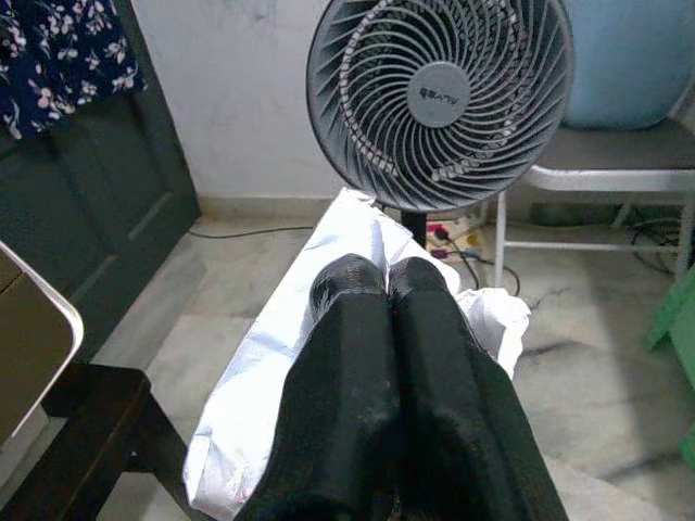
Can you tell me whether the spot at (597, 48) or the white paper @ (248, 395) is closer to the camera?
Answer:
The white paper @ (248, 395).
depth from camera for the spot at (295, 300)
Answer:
0.103 metres.
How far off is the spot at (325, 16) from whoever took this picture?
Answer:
0.412 metres.
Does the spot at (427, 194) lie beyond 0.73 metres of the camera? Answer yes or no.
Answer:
No.
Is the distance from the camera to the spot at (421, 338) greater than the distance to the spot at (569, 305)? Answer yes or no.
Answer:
No.
